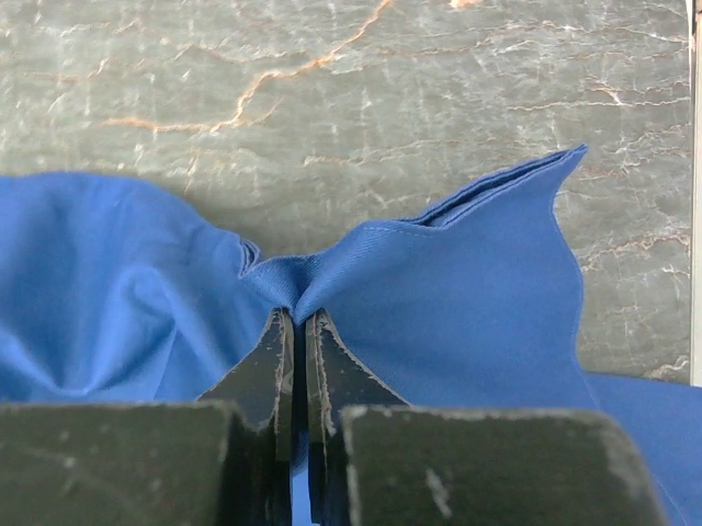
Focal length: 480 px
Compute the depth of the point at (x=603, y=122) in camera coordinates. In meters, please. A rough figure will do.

0.30 m.

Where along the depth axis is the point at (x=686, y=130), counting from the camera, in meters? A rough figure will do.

0.31 m.

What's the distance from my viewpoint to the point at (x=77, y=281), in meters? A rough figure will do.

0.23 m.

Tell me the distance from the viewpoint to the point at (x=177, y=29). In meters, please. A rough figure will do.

0.29 m.

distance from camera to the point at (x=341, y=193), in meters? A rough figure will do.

0.28 m.

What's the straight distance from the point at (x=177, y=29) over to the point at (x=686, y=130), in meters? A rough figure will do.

0.32 m.

